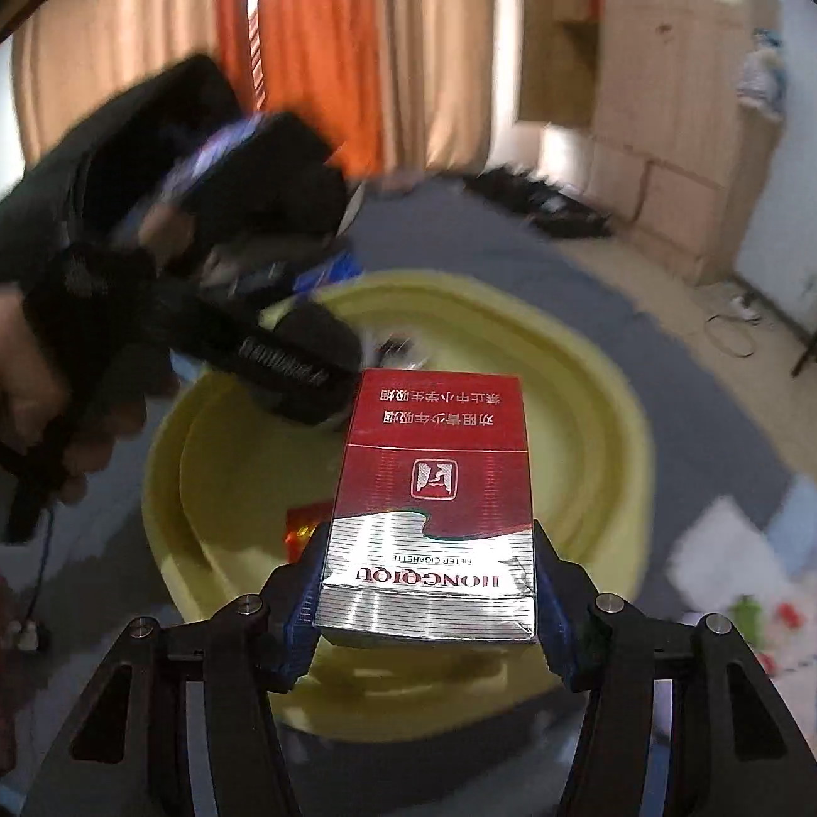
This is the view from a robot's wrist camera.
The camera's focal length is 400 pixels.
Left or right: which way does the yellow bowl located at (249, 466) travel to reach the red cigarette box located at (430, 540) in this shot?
right

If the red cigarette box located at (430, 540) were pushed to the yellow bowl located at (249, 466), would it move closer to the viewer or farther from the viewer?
farther

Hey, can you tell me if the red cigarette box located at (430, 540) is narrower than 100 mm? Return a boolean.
true

